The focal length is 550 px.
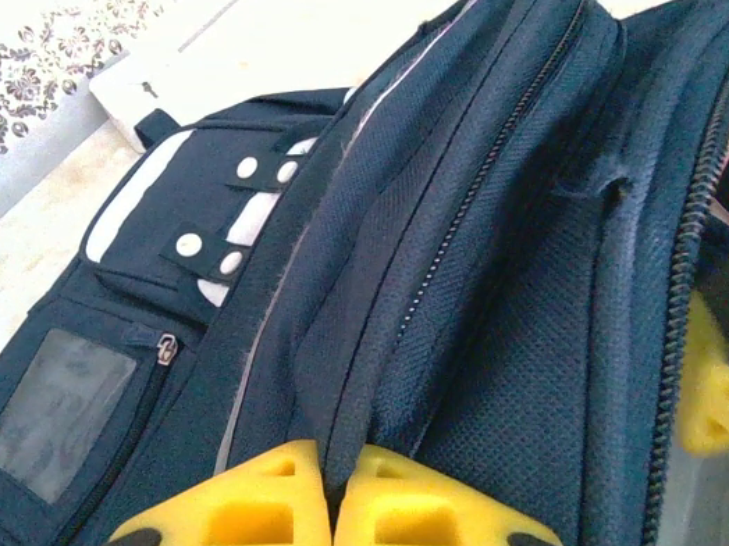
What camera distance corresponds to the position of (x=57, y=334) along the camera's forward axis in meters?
0.32

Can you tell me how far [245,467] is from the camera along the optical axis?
3.12 inches

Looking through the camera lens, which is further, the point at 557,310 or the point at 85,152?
the point at 85,152

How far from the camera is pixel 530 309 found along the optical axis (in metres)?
0.09

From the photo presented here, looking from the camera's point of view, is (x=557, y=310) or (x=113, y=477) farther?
(x=113, y=477)

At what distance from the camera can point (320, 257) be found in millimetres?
115

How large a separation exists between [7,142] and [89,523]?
37.0 centimetres

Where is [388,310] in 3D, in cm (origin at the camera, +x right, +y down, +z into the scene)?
(0.4, 0.6, 8.3)

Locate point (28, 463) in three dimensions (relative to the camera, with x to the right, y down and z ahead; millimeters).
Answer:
(-177, 101, 275)

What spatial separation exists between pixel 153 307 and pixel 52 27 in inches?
12.41

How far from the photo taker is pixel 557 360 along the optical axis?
79 mm

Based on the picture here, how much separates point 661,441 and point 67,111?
558mm

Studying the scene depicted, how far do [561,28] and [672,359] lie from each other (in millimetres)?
60

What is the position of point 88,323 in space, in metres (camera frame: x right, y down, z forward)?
(-0.164, 0.030, 0.314)

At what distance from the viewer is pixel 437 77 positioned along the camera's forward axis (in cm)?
10.9

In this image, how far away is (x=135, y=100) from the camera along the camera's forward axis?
47.0 centimetres

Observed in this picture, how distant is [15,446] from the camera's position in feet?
0.92

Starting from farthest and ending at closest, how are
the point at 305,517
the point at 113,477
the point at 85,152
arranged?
the point at 85,152
the point at 113,477
the point at 305,517

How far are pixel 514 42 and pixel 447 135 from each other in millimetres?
22

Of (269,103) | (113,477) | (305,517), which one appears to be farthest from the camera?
(269,103)

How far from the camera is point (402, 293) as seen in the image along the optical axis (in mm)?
84
